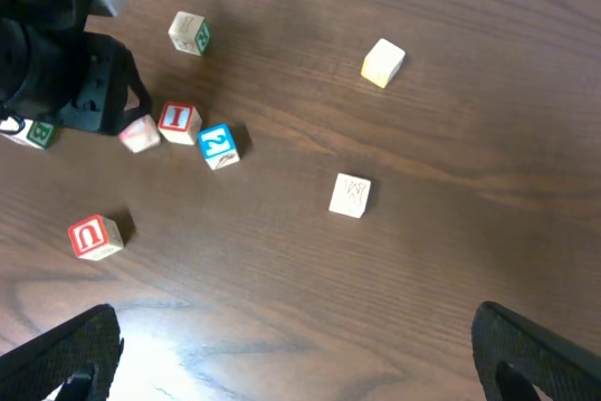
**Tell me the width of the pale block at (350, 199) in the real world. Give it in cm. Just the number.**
3

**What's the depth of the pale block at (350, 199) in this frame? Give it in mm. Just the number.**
324

